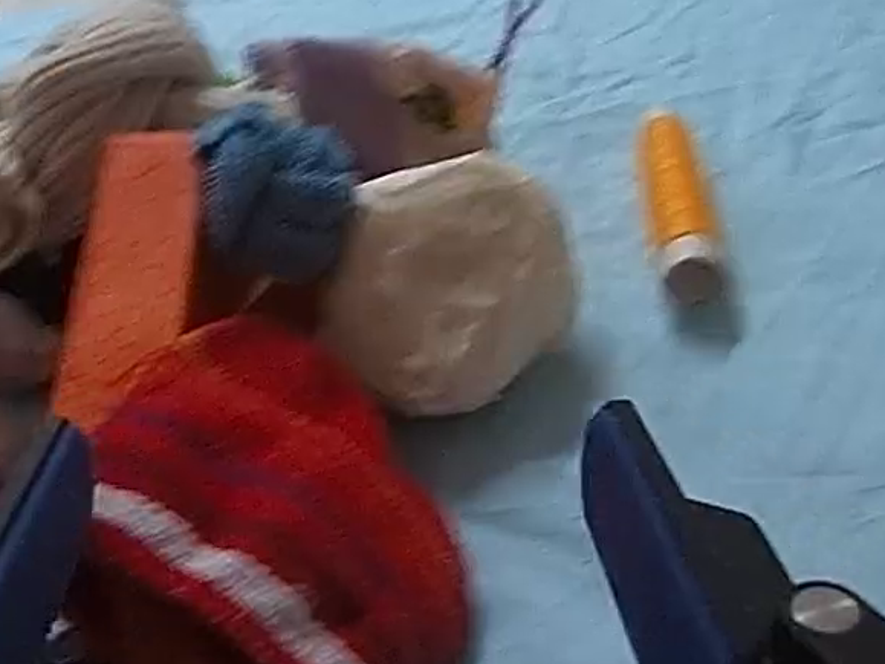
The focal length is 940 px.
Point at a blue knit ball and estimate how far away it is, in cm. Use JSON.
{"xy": [277, 178], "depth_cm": 18.8}
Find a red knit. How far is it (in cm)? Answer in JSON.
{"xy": [243, 461], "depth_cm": 14.2}
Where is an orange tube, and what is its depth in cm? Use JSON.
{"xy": [685, 233], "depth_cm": 19.8}
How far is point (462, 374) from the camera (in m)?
0.182
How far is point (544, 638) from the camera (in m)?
0.149
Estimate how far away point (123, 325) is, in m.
0.178
